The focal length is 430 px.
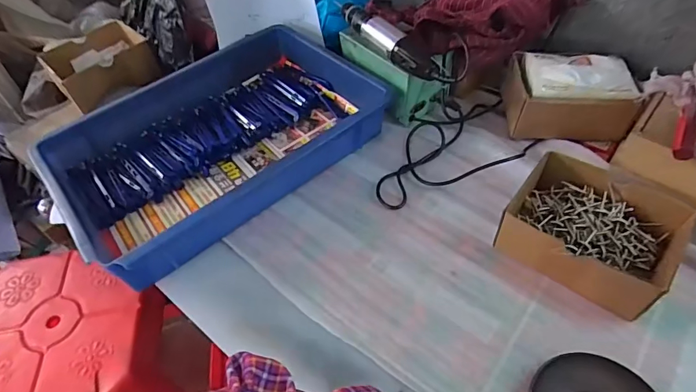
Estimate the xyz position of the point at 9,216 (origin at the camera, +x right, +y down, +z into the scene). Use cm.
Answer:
(-64.8, 3.9, 80.8)

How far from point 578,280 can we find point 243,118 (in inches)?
19.59

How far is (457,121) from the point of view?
2.040 feet

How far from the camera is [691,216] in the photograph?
44.3 centimetres

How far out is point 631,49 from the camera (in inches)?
23.47

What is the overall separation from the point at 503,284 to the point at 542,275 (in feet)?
0.148

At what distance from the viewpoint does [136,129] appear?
2.108 feet

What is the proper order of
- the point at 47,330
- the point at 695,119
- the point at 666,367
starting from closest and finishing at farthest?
1. the point at 666,367
2. the point at 695,119
3. the point at 47,330

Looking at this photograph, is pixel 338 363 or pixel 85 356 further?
pixel 85 356

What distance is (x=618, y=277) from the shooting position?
0.425 metres

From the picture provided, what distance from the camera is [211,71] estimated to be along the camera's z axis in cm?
69.4

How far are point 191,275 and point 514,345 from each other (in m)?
0.362

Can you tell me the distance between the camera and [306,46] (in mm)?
700

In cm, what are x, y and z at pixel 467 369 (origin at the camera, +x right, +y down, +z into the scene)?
(11.8, 17.1, 42.4)

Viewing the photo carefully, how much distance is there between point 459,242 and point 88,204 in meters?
0.487

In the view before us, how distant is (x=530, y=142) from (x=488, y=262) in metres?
0.211

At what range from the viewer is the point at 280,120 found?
0.658 meters

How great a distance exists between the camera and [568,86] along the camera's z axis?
1.792 ft

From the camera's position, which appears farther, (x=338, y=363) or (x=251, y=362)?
(x=338, y=363)

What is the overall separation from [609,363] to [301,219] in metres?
0.364

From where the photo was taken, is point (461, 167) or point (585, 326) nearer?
point (585, 326)

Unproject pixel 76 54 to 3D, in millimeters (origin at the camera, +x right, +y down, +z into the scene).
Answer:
(-487, -254, 761)

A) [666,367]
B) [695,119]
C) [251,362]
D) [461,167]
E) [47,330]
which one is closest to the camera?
[251,362]
